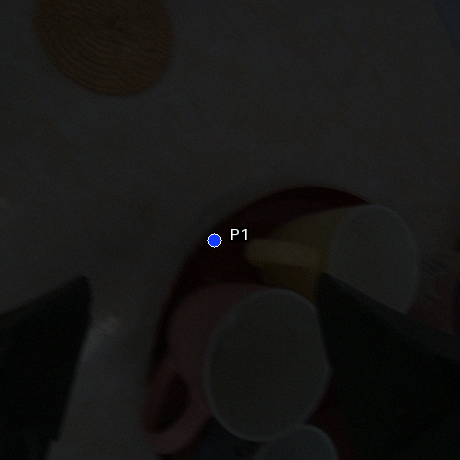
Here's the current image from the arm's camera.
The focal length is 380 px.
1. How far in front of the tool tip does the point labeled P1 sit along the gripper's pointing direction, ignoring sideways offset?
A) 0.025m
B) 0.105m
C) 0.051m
B) 0.105m
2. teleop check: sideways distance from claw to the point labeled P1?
0.004m to the right
